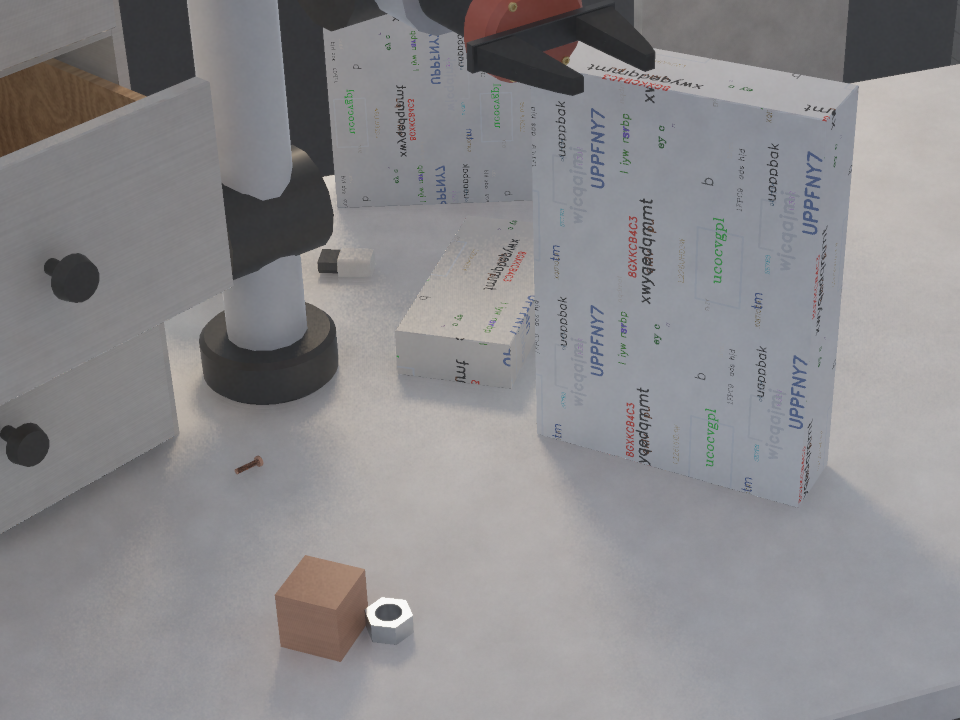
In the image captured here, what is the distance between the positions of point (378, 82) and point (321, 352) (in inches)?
11.58

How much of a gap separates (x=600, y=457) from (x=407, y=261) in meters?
0.311

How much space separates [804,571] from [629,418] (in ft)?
0.530

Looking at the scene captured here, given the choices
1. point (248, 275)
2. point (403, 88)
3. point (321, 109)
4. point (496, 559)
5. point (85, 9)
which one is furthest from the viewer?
point (321, 109)

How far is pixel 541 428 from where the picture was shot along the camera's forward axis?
4.218ft

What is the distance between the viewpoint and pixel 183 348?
55.14 inches

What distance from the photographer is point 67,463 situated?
1.220m

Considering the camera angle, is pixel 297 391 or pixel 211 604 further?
pixel 297 391

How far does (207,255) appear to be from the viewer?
113.1 cm

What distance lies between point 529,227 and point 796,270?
14.91 inches

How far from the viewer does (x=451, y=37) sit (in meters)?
1.504

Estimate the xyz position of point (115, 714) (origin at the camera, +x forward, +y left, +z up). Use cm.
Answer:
(106.7, 20.7, -20.2)

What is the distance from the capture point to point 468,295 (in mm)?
1380

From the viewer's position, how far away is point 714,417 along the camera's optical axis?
1.207 m

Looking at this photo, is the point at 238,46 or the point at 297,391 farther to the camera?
the point at 297,391

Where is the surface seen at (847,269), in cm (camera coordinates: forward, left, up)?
(147.0, -28.8, 7.1)

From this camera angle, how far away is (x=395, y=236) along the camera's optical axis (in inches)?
60.58

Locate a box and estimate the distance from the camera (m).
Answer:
[692, 266], 1.158 m
